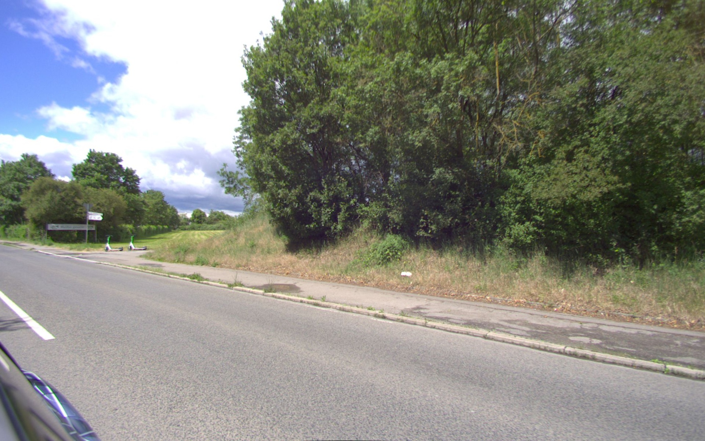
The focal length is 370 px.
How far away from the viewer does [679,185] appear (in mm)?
7330

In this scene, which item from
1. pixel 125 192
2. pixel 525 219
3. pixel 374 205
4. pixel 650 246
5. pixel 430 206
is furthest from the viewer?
pixel 125 192

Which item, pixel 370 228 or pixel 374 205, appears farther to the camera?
pixel 374 205

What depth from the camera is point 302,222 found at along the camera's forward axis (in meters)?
13.6

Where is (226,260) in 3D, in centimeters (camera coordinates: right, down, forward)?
(-488, 161, 1482)

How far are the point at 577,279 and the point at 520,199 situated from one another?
210cm

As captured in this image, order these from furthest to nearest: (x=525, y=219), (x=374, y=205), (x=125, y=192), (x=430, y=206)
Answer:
(x=125, y=192) > (x=374, y=205) > (x=430, y=206) > (x=525, y=219)

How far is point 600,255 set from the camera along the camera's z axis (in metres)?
7.90

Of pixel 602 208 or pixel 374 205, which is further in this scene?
pixel 374 205

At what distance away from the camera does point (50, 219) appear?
43421 millimetres

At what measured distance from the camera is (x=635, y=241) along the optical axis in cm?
764

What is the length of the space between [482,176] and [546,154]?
1761 mm

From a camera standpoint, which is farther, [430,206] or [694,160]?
[430,206]

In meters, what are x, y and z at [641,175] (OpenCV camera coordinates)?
(5.98, -0.86, 7.44)

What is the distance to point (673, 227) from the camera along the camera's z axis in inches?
278

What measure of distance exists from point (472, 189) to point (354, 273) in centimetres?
411

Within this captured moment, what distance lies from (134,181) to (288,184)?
210 ft

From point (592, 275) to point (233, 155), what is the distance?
1944cm

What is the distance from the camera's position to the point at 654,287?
21.9 ft

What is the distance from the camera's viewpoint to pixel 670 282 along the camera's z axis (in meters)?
6.50

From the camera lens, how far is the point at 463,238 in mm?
10348

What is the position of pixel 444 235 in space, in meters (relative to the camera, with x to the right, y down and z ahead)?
(2.75, 0.44, 10.33)

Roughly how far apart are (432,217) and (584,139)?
4497 mm
